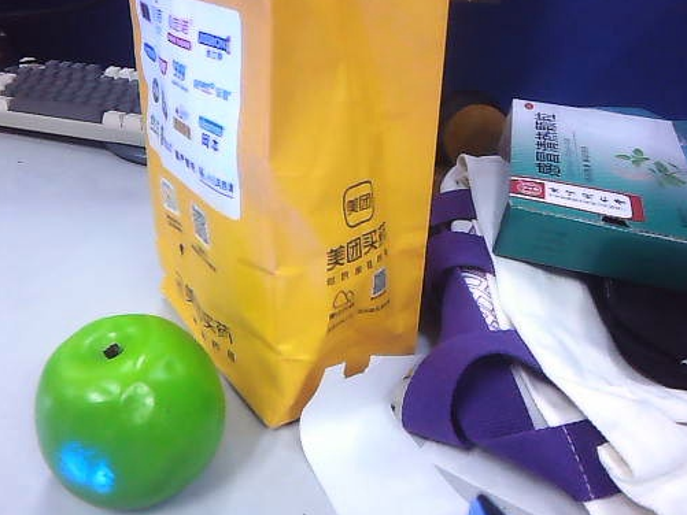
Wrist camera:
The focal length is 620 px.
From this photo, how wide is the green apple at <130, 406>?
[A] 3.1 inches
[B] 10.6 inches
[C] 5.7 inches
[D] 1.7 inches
A
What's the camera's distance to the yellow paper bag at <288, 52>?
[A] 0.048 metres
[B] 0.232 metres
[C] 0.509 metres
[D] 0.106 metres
B
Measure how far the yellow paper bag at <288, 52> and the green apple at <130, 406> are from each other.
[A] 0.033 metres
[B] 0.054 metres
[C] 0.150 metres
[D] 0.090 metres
C
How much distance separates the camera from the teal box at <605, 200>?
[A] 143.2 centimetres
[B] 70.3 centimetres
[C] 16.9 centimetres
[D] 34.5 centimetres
D
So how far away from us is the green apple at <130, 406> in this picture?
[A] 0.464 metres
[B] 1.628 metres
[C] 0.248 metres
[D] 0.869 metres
C
